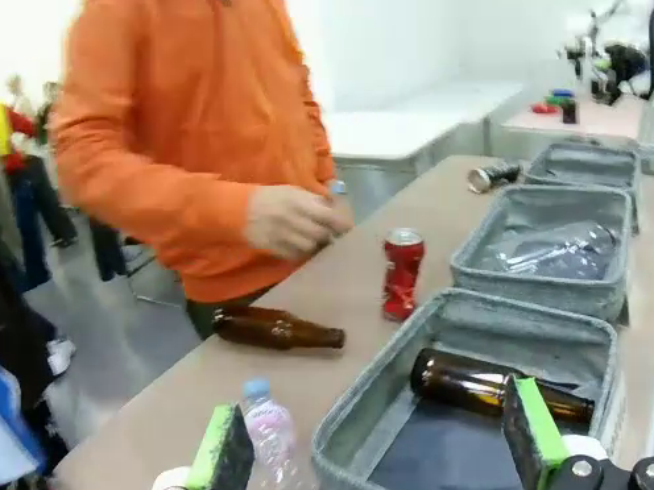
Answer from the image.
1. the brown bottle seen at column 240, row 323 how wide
4.9 centimetres
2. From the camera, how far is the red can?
60.4 centimetres
